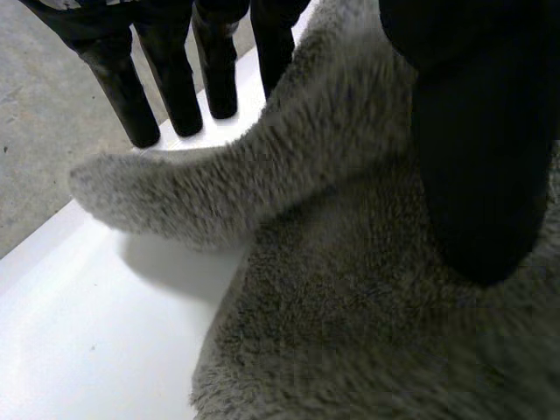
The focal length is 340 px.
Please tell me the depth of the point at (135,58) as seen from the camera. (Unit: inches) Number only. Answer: 20.3
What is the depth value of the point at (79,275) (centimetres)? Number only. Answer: 34.1
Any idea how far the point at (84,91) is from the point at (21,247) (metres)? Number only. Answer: 0.228
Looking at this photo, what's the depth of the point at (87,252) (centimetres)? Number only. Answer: 36.6
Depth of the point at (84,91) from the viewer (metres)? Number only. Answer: 0.483
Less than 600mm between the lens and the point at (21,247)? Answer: yep
